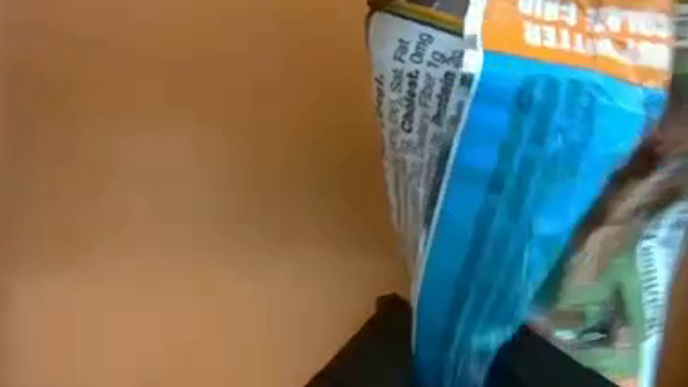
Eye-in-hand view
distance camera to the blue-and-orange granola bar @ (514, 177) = 2.6 inches
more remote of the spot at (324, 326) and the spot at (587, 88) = The spot at (324, 326)
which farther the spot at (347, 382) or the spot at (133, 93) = The spot at (133, 93)
